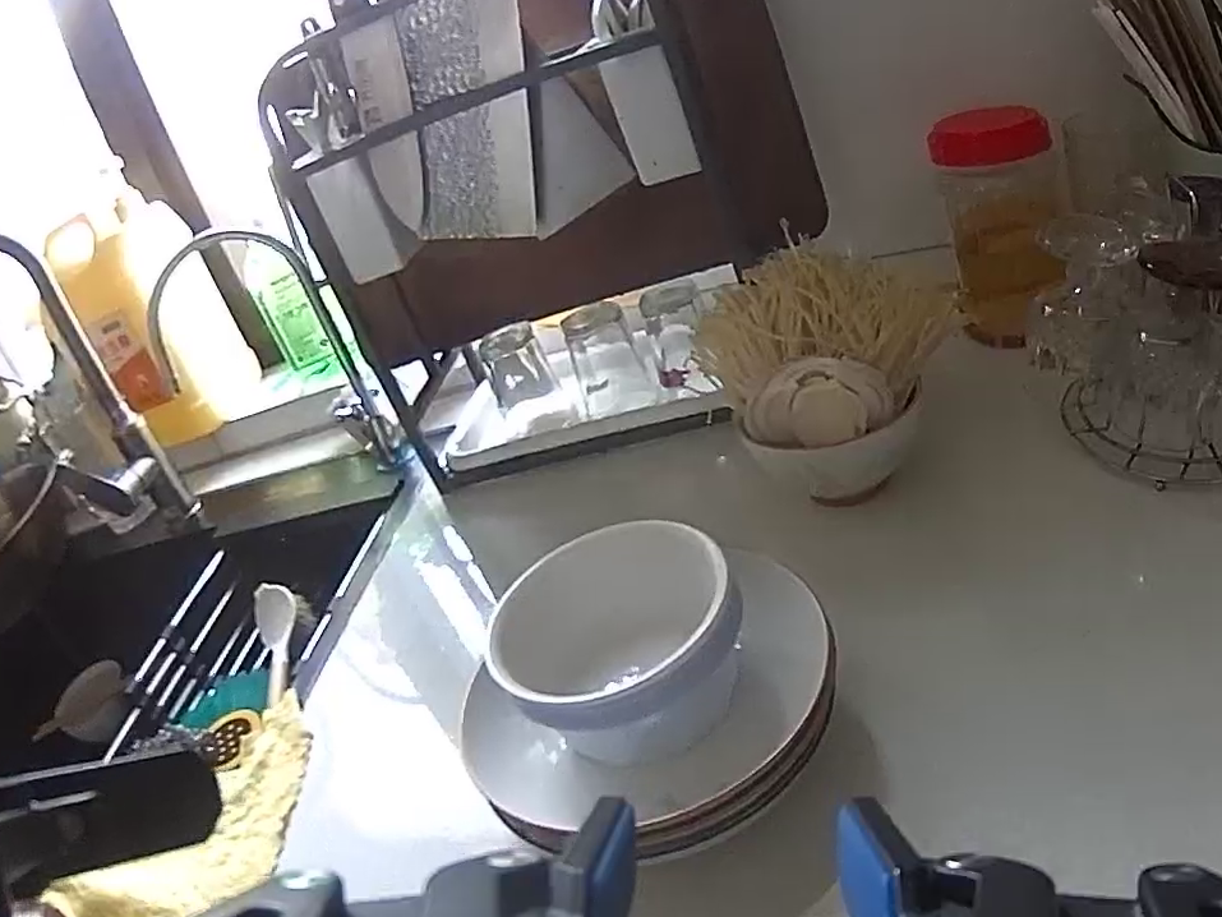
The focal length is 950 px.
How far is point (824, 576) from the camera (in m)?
0.552
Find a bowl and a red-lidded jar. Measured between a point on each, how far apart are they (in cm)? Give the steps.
Bowl: pixel (613, 641), depth ≈ 48.5 cm
Red-lidded jar: pixel (996, 164), depth ≈ 60.8 cm
Difference in the image plane ≈ 41.5 cm
Depth difference = 60.8 − 48.5 = 12.3 cm
Total distance = √(difference in the image plane² + depth difference²) = √(41.5² + 12.3²) = 43.3 cm
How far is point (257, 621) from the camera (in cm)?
79.3
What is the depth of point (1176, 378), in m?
0.475
